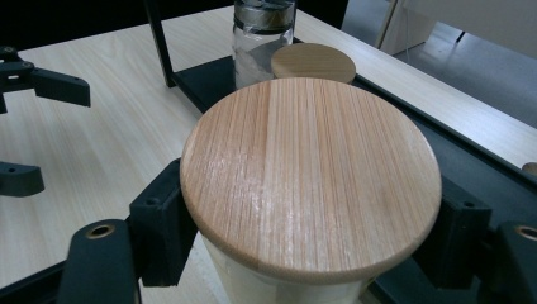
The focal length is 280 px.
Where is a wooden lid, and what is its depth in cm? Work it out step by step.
Pixel: (310, 174)
Edges: (181, 181), (440, 181)
Size in pixels = 440 - 181 = 259 px
Actual size ~ 6.6 cm
Depth = focal length * actual size / size in pixels = 280 * 6.6 / 259 = 7.1 cm
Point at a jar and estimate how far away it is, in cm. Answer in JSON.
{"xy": [264, 15], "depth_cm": 24.4}
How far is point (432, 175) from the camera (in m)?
0.071
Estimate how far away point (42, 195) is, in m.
0.238
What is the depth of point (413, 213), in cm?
6.4
